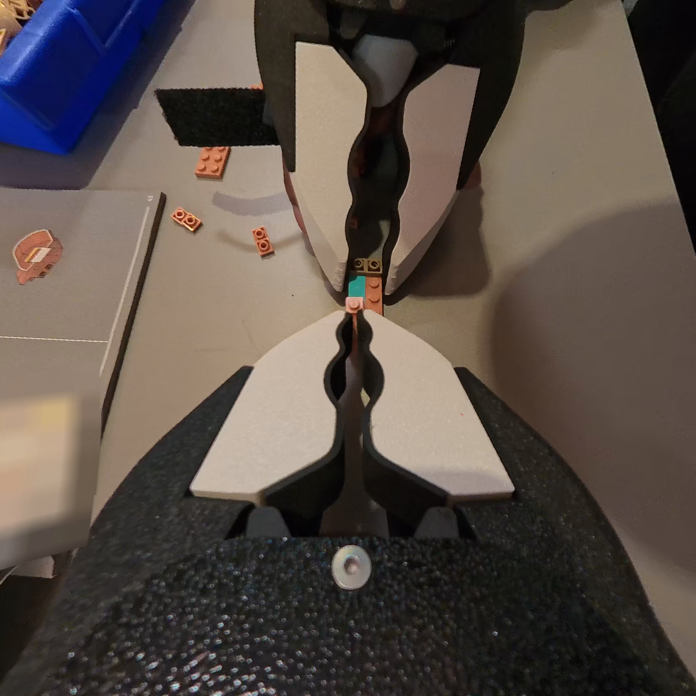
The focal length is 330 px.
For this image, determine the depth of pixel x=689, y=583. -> 130mm
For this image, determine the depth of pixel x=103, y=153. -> 212mm
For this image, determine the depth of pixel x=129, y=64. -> 234mm
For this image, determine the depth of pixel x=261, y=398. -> 85mm
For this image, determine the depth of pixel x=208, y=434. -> 76mm
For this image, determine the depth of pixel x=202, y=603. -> 47mm
